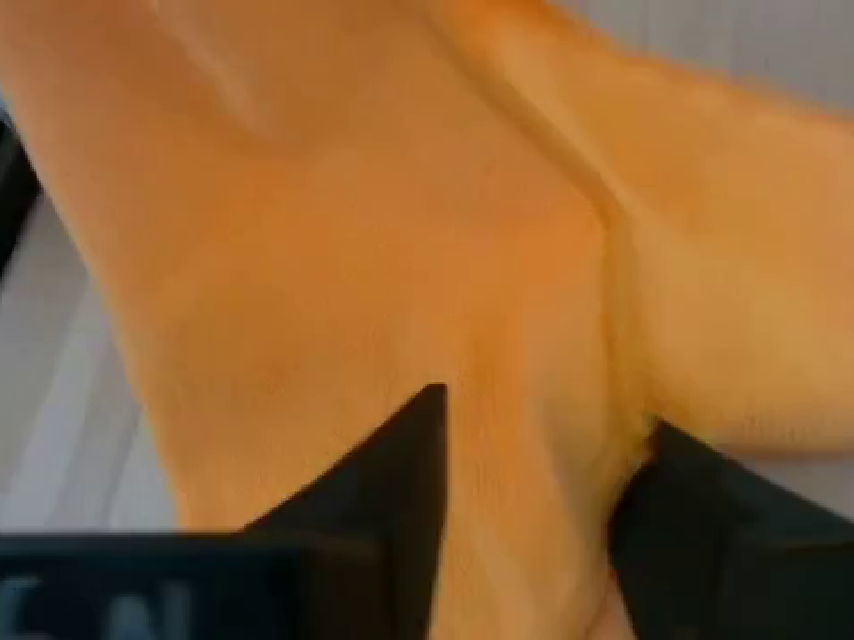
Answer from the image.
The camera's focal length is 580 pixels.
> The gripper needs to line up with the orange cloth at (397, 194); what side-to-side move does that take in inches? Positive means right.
-1.3
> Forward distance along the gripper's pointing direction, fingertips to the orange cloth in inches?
3.4
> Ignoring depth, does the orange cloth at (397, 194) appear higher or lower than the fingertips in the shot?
higher
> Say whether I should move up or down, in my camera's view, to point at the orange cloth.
up
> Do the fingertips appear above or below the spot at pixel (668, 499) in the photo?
above
